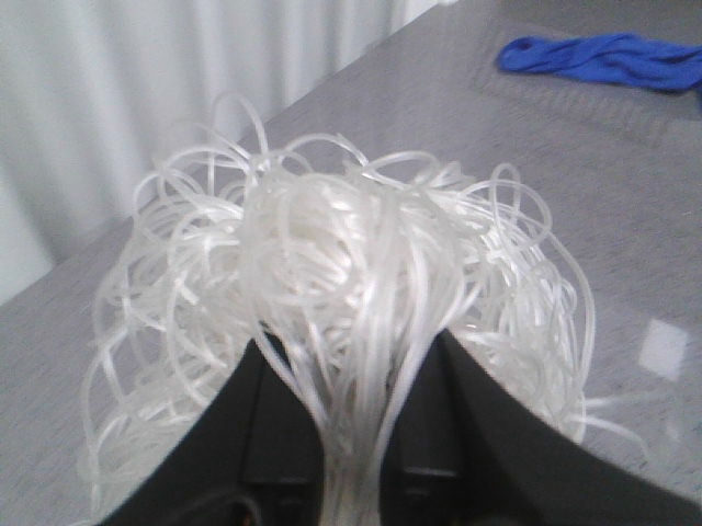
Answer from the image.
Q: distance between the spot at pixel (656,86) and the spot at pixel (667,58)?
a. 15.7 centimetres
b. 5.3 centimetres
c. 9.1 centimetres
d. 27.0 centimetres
b
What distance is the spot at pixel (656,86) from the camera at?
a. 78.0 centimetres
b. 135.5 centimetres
a
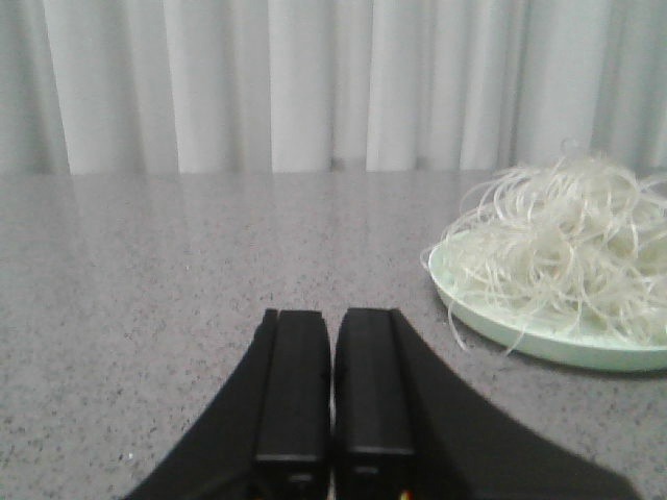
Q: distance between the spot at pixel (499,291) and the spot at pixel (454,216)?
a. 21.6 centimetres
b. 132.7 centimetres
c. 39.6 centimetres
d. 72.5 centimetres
a
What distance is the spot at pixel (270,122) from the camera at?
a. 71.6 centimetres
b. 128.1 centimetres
a
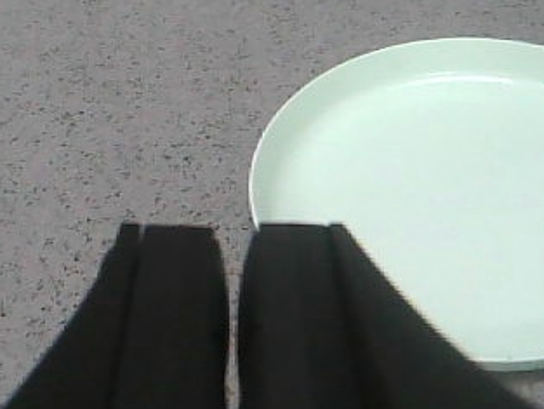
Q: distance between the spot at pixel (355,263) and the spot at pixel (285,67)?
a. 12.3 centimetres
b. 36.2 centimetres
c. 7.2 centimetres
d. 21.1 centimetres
b
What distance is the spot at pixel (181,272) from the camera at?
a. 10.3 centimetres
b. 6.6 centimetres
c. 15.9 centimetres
a
